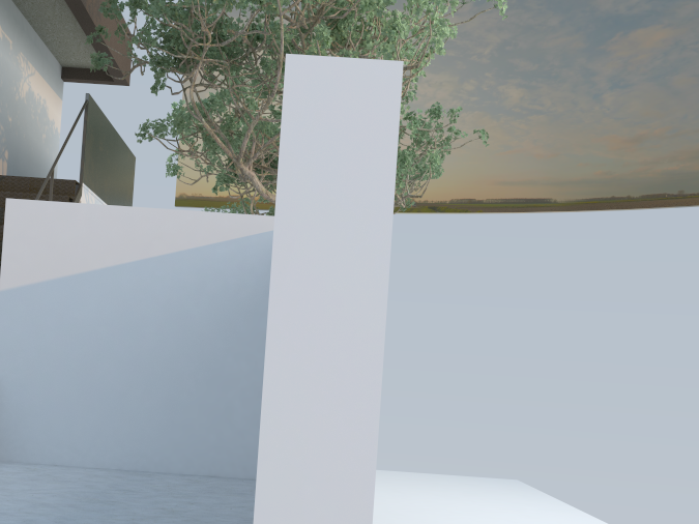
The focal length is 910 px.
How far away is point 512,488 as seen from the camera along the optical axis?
15107mm

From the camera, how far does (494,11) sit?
21.5m

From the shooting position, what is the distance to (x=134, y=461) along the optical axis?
753 centimetres

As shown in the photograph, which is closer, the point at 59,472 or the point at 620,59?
the point at 59,472

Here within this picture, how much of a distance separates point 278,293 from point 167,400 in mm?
4186

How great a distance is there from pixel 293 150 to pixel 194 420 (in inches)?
170

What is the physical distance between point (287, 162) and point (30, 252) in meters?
4.60

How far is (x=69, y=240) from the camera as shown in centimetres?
771

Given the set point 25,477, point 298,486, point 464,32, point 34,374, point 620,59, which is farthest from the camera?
point 464,32

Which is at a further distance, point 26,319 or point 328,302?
point 26,319

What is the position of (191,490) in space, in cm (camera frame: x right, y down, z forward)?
(-117, 169, 660)

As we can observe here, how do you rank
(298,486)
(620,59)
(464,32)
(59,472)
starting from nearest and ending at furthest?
(298,486) → (59,472) → (620,59) → (464,32)

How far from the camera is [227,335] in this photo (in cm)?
770

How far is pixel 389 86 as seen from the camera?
153 inches

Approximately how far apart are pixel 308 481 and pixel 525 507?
32.2 ft

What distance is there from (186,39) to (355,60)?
6.25m

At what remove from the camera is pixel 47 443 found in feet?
24.6

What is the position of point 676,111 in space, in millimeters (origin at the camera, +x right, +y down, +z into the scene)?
(6558, -2986, 19392)

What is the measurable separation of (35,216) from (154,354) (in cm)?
156

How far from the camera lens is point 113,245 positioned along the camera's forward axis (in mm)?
7729

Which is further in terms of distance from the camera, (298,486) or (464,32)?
(464,32)

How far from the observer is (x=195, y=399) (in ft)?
25.0

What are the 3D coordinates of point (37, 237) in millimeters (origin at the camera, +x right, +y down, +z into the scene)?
(-2662, -213, 7698)
